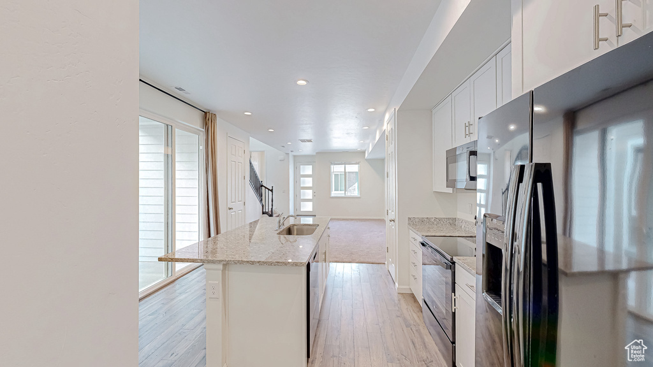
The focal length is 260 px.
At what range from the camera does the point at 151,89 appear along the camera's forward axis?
3094 millimetres

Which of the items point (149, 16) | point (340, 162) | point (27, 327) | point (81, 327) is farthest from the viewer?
point (340, 162)

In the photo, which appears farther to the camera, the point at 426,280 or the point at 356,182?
the point at 356,182

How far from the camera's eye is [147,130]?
3258 mm

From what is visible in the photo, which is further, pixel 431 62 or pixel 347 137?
pixel 347 137

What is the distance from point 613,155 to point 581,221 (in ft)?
0.51

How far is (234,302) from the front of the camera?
1848mm

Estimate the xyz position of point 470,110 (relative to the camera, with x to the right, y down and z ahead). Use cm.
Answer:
(123, -62, 223)

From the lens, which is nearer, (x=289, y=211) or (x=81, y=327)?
(x=81, y=327)

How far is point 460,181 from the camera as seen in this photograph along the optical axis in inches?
91.0

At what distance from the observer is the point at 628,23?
2.02 ft

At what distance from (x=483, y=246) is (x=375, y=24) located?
166 cm

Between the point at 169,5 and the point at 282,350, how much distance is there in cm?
244

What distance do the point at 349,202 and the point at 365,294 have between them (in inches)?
253

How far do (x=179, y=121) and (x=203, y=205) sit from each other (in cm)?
134

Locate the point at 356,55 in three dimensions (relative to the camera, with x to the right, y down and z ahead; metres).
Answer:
(0.27, -1.15, 2.36)

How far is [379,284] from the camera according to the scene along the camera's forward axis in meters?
3.57

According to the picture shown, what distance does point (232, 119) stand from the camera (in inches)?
187

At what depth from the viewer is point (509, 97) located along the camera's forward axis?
5.56 ft

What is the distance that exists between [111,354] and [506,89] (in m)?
2.21

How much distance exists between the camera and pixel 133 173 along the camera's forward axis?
547mm

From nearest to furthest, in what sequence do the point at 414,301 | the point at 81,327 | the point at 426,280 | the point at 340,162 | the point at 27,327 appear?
the point at 27,327 → the point at 81,327 → the point at 426,280 → the point at 414,301 → the point at 340,162

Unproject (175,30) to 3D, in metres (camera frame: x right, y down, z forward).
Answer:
(-1.14, -1.16, 1.99)
